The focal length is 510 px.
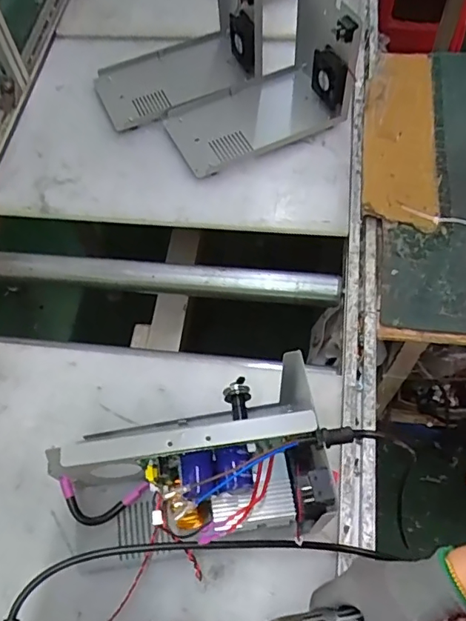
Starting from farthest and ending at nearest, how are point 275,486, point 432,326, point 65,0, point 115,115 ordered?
1. point 65,0
2. point 115,115
3. point 432,326
4. point 275,486

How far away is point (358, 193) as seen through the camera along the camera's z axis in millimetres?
805

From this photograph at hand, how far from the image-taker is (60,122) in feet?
2.92

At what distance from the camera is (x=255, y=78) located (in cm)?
91.1

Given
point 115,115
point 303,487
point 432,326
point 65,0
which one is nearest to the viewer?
point 303,487

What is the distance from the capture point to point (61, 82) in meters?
0.92

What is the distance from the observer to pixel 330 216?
79.0 cm

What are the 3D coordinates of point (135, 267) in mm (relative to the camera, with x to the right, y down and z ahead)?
(-150, -65, 789)

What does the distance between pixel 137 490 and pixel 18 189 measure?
547 millimetres

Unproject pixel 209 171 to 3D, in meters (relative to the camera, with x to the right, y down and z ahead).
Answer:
(-0.038, -0.221, 0.834)

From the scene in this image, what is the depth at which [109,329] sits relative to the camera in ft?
4.25

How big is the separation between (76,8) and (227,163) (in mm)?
520

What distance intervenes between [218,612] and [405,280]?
50.1cm

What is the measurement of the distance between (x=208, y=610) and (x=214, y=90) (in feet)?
2.64

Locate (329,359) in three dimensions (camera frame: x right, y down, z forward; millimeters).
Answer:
(178, 91, 941)

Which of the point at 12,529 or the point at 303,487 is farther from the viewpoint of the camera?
the point at 12,529

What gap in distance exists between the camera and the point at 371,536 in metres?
0.57

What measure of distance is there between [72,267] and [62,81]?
1.189ft

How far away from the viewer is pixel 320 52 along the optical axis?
821 millimetres

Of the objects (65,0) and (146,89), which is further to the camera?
(65,0)

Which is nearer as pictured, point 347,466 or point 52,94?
point 347,466

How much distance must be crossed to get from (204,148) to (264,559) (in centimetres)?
62.2

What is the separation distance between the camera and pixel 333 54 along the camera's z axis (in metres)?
0.80
